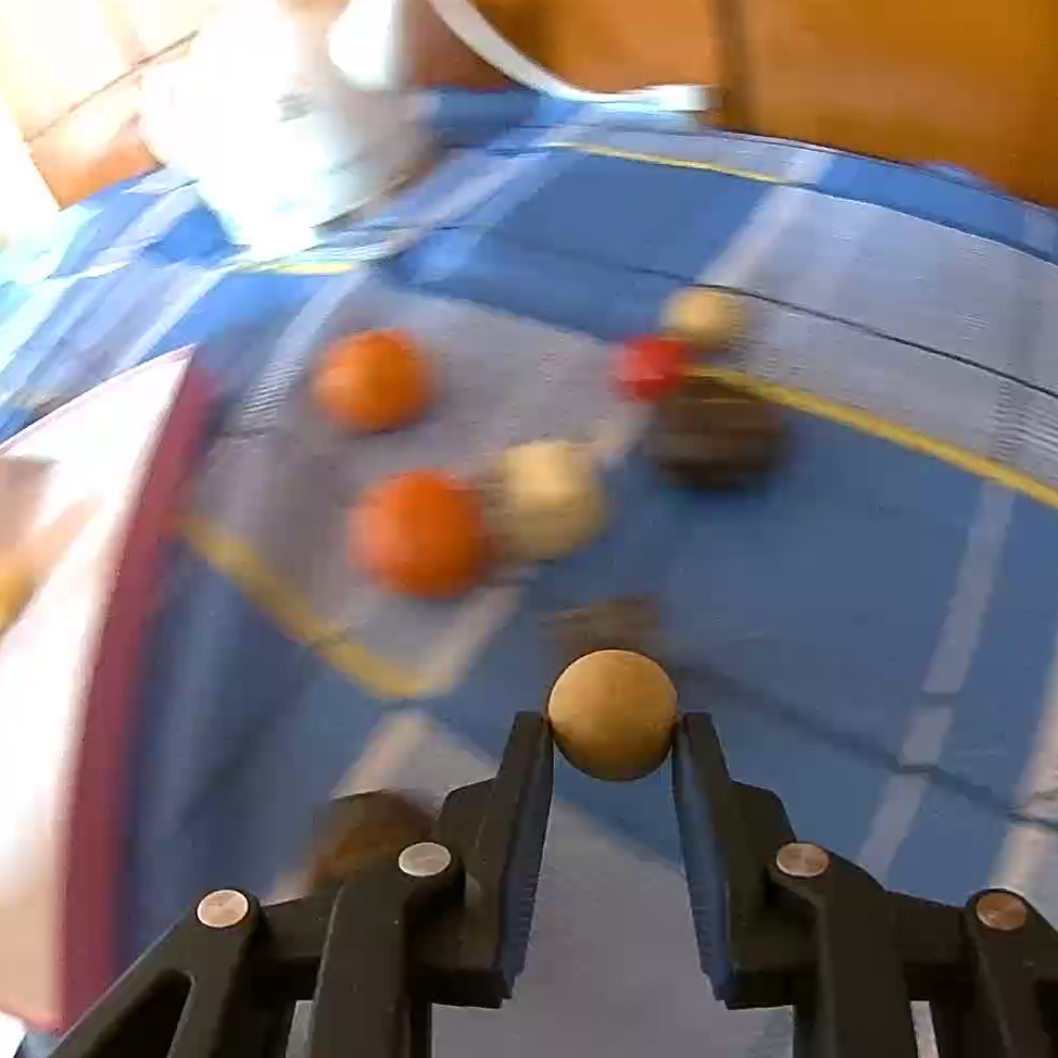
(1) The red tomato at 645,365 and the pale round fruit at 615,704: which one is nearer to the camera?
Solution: The pale round fruit
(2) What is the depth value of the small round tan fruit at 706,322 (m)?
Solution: About 0.232 m
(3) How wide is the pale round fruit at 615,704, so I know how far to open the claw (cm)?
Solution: About 2.2 cm
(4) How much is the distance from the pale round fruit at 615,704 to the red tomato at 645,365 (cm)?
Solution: About 14.5 cm
